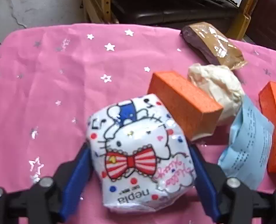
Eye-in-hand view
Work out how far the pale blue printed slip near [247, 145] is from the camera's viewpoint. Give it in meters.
Close to 0.104m.

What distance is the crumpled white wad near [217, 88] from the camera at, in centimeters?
Looks like 12.4cm.

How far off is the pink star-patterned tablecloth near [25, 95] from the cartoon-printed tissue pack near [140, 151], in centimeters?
~11.9cm

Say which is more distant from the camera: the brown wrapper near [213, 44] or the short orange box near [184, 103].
The brown wrapper.

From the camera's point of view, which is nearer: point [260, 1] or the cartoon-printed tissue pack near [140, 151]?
Looks like the cartoon-printed tissue pack near [140, 151].

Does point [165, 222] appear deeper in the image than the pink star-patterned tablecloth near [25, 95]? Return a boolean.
false

